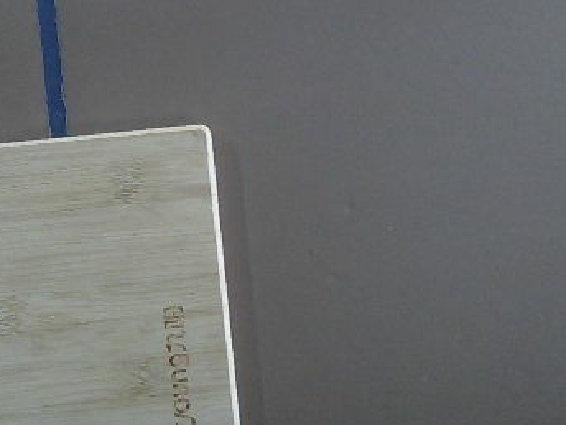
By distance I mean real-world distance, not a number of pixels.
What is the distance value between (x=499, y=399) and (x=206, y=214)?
0.574 ft

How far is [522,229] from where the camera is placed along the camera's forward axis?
40.3cm

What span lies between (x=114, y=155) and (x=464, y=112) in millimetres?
177

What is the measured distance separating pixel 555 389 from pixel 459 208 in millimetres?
103

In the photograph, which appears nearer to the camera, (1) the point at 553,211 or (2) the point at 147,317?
(2) the point at 147,317

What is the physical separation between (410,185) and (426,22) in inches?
3.26

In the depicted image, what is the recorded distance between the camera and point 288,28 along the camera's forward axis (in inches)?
15.06

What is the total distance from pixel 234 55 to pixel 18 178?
12.3 cm

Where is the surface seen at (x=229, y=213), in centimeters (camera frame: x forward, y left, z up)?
(38.6, 2.7, 0.0)

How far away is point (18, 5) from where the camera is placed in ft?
1.201

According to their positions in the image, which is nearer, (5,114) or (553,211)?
(5,114)

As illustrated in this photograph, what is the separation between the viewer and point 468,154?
0.397 m

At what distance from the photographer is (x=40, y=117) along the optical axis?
371mm

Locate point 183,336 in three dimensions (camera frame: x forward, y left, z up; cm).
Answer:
(37.6, 4.9, -6.0)

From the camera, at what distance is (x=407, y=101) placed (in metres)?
0.392

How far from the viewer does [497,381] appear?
1.335 ft

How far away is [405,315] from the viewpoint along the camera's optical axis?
400mm

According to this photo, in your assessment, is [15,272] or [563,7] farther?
[563,7]

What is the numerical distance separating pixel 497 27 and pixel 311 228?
0.454 ft

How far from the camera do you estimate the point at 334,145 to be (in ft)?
1.278

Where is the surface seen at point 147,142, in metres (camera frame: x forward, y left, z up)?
(0.367, 0.066, 0.034)
